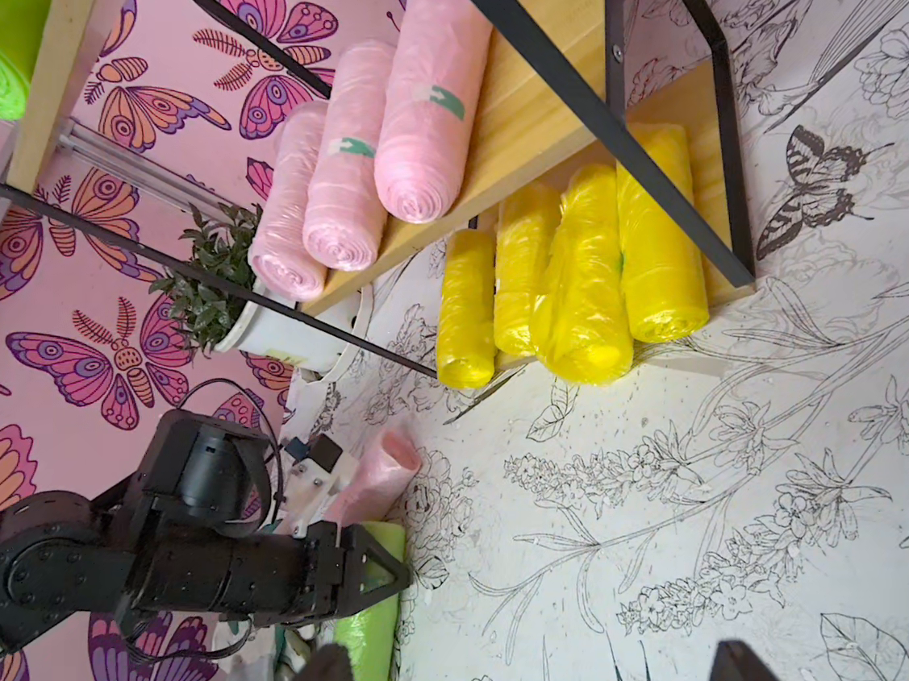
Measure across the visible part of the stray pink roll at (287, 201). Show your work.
True size ~ 12.7 cm
Edge pixels: (286, 296), (288, 118)
Size in pixels = sqrt((288 - 286)**2 + (296 - 118)**2) = 178 px
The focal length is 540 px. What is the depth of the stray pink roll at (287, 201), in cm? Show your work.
Distance from the camera = focal length * true size / size in pixels = 540 * 12.7 / 178 = 38.5 cm
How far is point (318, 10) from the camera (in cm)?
61.2
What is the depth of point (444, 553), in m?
0.482
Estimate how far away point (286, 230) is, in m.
0.367
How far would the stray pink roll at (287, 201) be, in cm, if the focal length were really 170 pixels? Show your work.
Distance from the camera = focal length * true size / size in pixels = 170 * 12.7 / 178 = 12.1 cm
